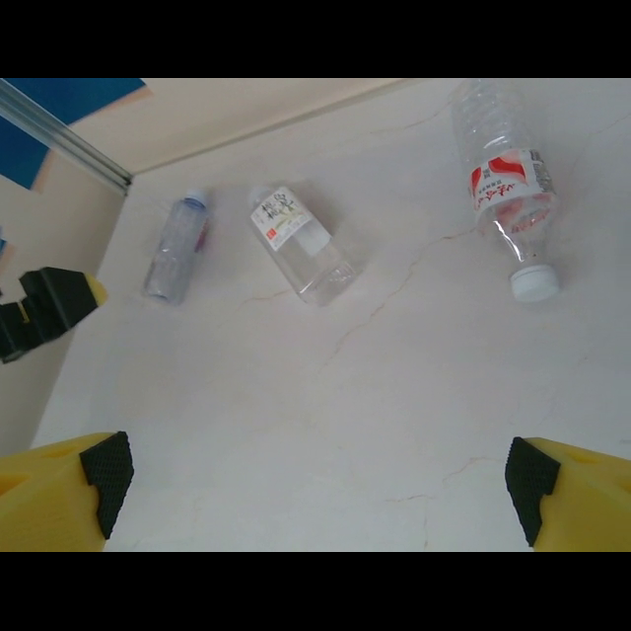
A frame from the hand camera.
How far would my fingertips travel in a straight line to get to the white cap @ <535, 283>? 26.4 centimeters
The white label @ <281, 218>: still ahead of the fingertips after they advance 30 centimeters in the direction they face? yep
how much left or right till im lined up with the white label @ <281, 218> left by 4.2 centimeters
